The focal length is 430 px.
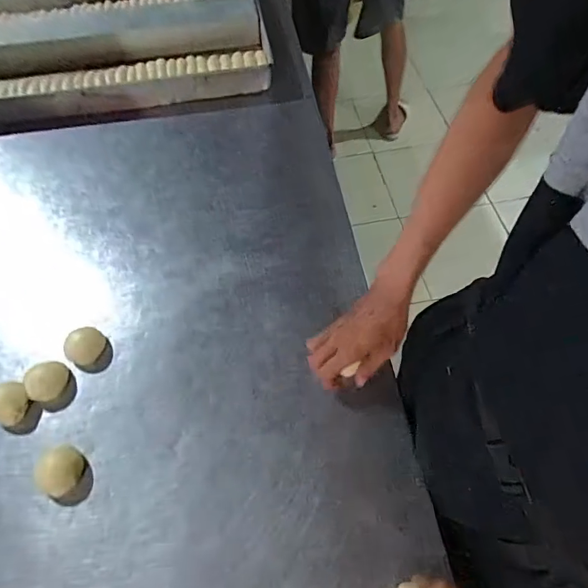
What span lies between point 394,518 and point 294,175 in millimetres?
569

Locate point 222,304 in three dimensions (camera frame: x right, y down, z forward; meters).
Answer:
(-0.108, 0.016, 0.653)

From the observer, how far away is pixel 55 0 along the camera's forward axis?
1.09 meters

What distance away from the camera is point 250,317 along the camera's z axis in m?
0.65

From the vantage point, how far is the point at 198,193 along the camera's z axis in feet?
2.47

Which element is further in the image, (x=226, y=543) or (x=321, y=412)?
(x=321, y=412)

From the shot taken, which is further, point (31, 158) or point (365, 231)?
point (365, 231)

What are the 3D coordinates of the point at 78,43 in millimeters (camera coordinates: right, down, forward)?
(-429, -499, 861)

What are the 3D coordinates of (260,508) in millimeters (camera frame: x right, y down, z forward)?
(-39, 251, 507)

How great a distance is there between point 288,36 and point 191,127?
295mm

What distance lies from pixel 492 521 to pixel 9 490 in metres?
0.55

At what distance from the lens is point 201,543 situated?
0.49 metres

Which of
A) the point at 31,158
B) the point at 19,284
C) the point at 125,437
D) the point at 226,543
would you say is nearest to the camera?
the point at 226,543

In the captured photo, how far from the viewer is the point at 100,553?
1.590 ft

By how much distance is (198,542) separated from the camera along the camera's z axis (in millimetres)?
490

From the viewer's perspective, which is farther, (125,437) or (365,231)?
(365,231)

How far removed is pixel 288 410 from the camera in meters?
0.57

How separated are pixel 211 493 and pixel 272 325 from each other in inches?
9.39

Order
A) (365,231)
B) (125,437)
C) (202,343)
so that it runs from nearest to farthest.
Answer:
1. (125,437)
2. (202,343)
3. (365,231)

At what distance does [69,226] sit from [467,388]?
66.2 cm

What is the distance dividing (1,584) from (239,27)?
3.269ft

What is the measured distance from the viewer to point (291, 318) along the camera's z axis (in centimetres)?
64.7

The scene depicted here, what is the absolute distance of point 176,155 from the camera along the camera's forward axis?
78.6 cm
